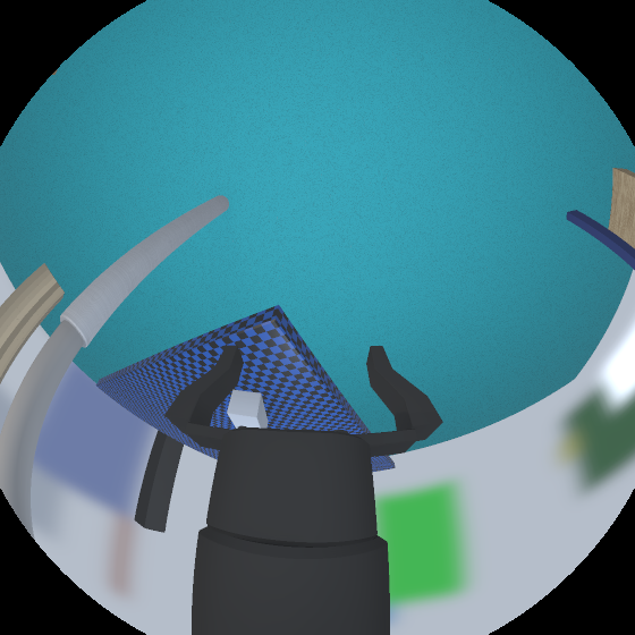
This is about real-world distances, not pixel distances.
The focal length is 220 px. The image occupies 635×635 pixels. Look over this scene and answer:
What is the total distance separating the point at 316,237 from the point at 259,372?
890 mm

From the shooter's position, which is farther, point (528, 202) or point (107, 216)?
point (107, 216)

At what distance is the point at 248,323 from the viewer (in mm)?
265

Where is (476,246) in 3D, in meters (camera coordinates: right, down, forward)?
(0.923, -0.411, 1.026)

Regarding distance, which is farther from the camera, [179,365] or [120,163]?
[120,163]

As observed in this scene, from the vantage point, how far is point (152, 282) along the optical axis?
4.024ft

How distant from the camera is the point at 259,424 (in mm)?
339

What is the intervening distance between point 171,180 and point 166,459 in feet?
5.363

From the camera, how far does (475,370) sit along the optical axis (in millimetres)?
1824

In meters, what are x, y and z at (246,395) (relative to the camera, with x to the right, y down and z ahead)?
(-0.118, 0.130, 0.347)

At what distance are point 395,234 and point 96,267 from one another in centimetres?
210.5

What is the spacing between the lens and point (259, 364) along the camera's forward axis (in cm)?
30.1

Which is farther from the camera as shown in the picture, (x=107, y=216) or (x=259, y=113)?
(x=107, y=216)

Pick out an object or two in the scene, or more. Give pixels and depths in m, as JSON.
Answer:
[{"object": "block", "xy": [247, 409], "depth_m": 0.327}]

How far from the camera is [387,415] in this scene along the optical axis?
2.383 meters

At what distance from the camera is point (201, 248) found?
1.090 m

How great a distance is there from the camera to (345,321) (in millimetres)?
1421

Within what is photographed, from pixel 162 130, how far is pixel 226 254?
0.794 metres
